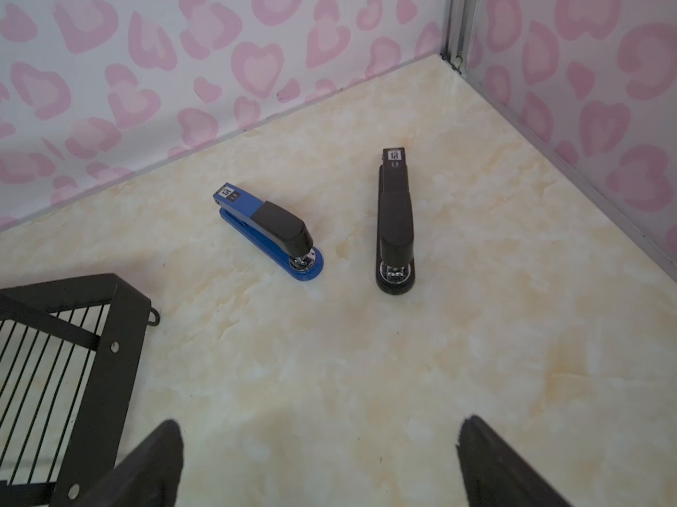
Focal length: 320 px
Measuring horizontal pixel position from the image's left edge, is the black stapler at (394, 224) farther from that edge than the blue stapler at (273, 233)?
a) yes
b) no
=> a
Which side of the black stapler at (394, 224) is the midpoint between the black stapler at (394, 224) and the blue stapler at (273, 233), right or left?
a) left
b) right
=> a
